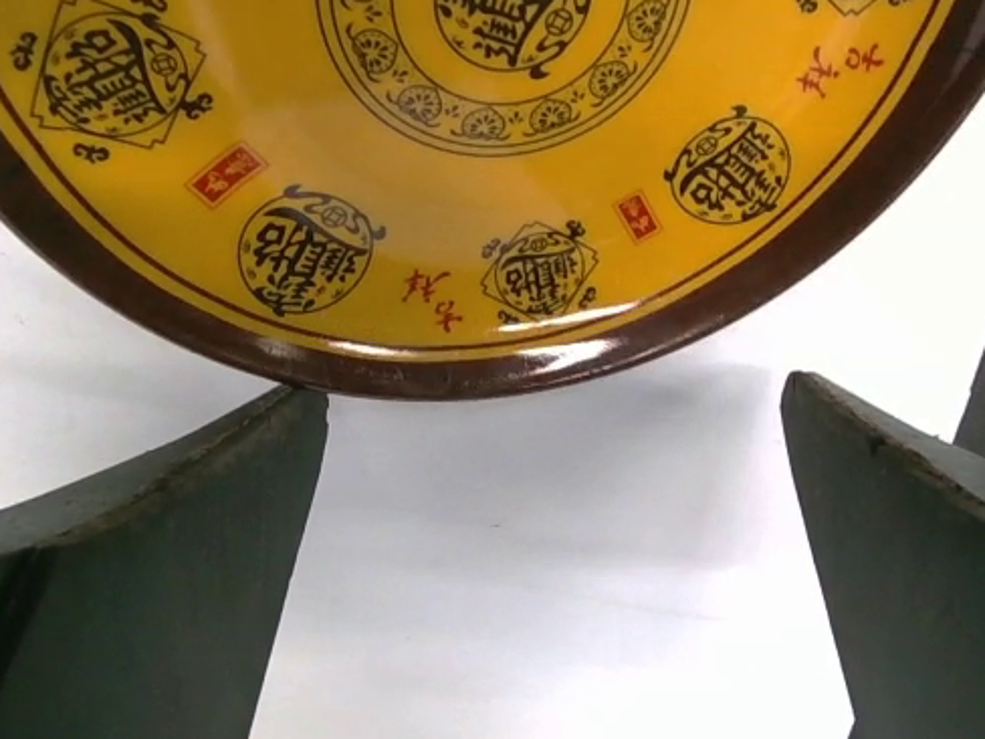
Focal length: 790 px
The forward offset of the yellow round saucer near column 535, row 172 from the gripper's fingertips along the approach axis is 2.4 centimetres.
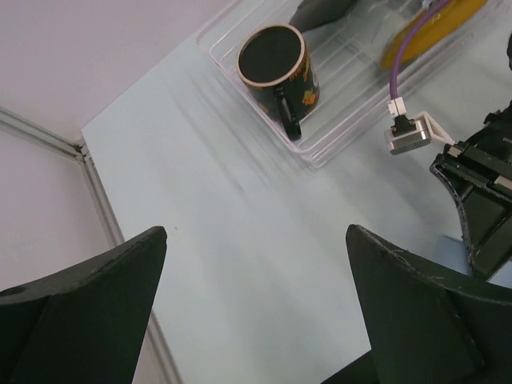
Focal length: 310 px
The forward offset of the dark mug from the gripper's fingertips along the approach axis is 33.1 centimetres.
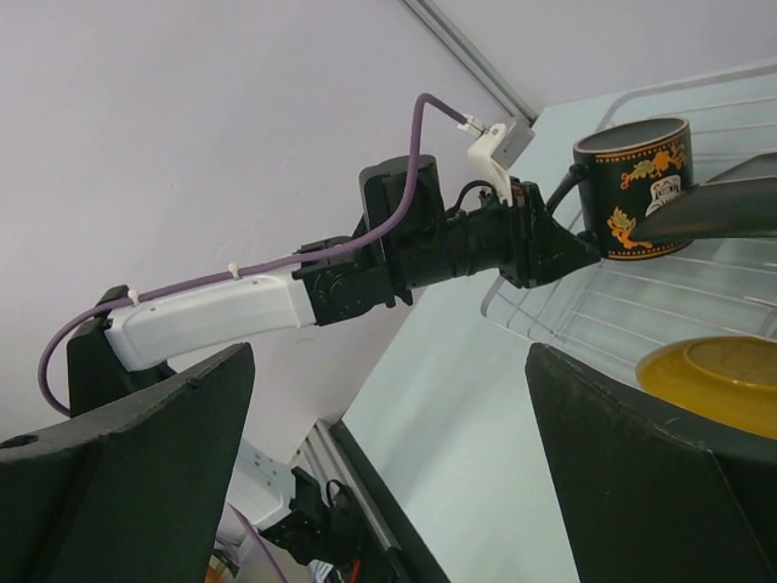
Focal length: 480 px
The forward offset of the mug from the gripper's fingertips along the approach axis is 25.9 centimetres.
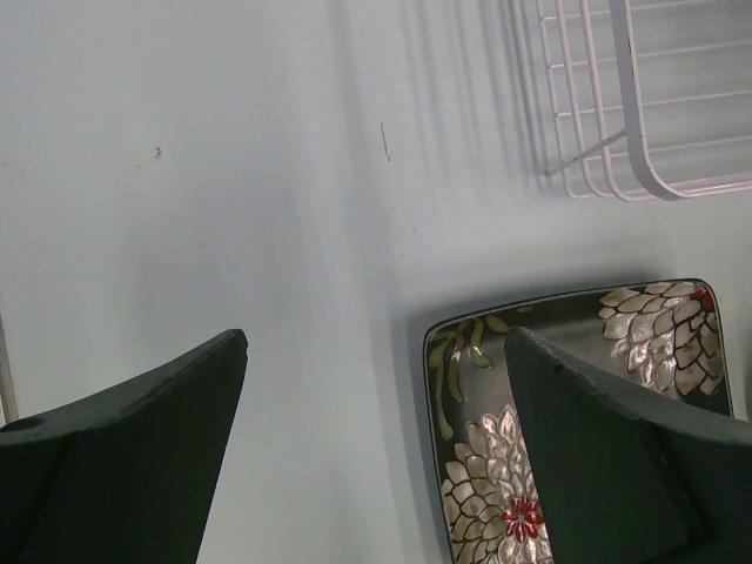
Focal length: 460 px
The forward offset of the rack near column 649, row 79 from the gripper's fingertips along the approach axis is 22.5 centimetres.
